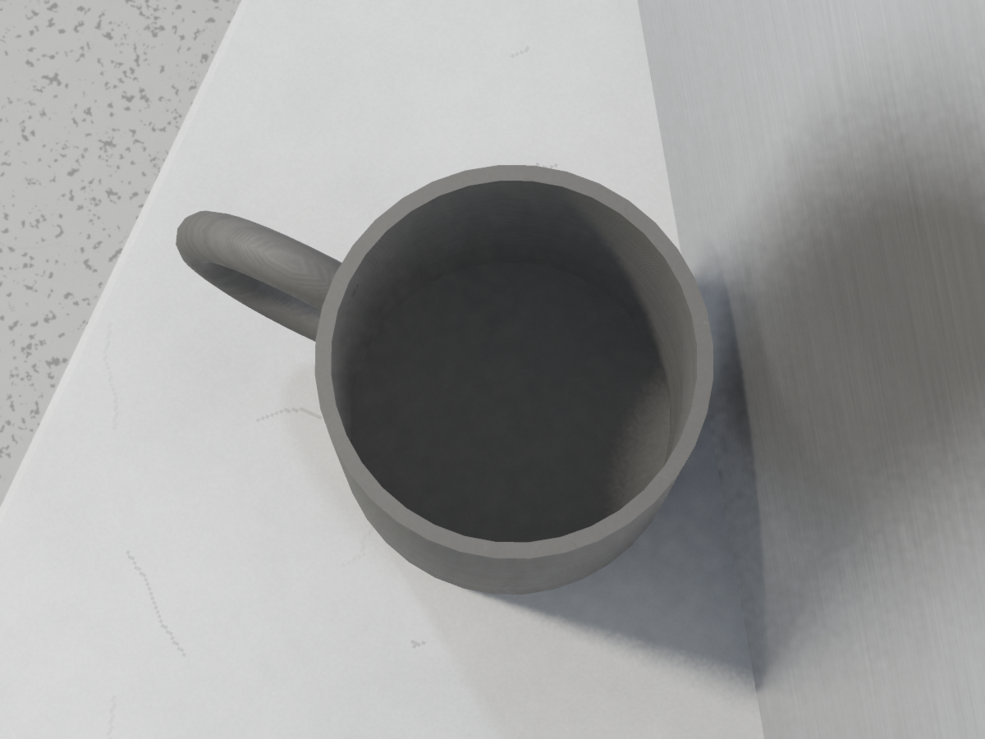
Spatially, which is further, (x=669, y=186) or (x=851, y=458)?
(x=669, y=186)

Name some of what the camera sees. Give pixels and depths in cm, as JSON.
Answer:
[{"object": "mug", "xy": [492, 367], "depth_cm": 61.8}]

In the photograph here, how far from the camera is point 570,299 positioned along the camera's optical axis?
0.621 m

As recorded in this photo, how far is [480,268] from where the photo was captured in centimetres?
62.2

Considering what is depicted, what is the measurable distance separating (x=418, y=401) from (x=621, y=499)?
48 millimetres

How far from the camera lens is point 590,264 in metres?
0.602

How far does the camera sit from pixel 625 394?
2.026 feet

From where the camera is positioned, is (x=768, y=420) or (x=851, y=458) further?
(x=768, y=420)

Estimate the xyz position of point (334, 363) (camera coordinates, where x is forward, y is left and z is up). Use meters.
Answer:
(0.549, 0.030, 0.001)

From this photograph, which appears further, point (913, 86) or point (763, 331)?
point (763, 331)

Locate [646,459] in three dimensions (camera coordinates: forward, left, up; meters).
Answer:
(0.615, -0.033, -0.019)

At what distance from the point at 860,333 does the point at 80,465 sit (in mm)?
264

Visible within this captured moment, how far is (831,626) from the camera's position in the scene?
0.473m

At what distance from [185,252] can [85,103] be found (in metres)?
0.702

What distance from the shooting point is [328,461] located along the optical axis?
24.38 inches

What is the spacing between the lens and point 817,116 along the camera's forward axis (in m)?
0.403

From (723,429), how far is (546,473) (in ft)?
0.138

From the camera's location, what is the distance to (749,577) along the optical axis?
1.932ft
